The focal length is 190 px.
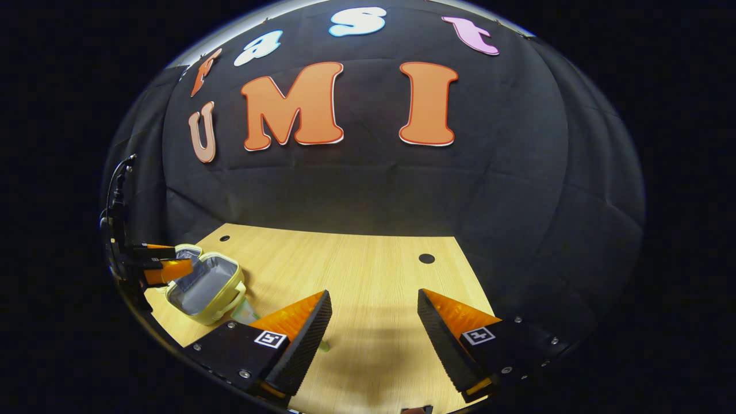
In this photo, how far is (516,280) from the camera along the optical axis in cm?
51.9

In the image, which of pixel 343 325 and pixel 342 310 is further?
pixel 342 310

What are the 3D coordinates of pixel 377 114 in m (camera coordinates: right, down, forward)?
(0.025, -0.303, 0.438)

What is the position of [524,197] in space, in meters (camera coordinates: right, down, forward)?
(0.579, -0.065, 0.504)

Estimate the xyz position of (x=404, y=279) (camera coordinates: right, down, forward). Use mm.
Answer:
(99, 208, 473)

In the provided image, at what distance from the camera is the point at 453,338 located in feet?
0.231

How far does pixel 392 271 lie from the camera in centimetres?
51.1

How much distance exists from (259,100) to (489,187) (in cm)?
82.1

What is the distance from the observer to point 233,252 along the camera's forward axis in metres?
0.559

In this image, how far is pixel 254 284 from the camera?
1.392 ft

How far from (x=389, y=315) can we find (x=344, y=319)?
0.103 m

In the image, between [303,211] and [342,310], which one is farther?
[303,211]

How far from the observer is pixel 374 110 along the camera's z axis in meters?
0.431

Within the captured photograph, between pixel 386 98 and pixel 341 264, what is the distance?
55.8 centimetres

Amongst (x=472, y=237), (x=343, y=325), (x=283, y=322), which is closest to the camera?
(x=283, y=322)

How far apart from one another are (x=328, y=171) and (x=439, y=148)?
1.124ft

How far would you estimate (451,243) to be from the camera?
0.632 meters

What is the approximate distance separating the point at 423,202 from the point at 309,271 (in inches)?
17.09

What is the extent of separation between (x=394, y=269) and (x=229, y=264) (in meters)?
0.504

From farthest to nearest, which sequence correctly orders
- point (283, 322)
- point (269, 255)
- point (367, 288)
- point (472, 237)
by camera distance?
point (472, 237)
point (269, 255)
point (367, 288)
point (283, 322)

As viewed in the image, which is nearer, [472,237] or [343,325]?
[343,325]

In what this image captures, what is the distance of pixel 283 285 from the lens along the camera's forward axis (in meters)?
0.440

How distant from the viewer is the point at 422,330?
0.311 meters
